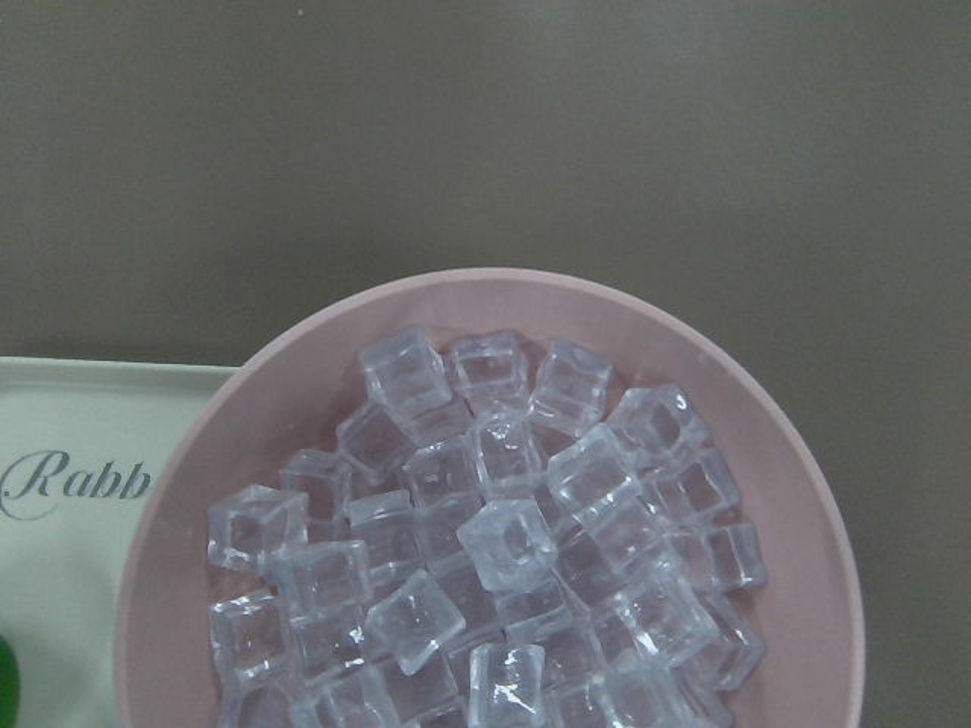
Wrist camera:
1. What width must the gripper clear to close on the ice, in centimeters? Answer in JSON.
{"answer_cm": 2.7}
